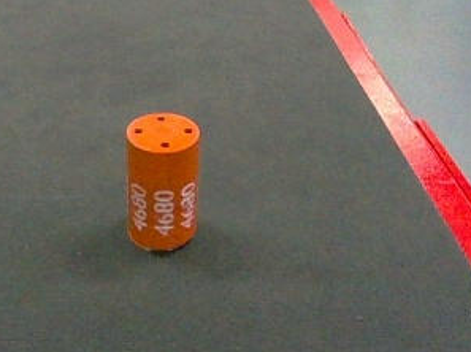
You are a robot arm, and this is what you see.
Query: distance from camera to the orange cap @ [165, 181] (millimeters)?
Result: I'd estimate 380 mm.
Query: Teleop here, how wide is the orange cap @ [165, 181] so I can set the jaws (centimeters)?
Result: About 4.4 cm.
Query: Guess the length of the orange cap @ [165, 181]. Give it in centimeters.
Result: I'd say 8.9 cm.
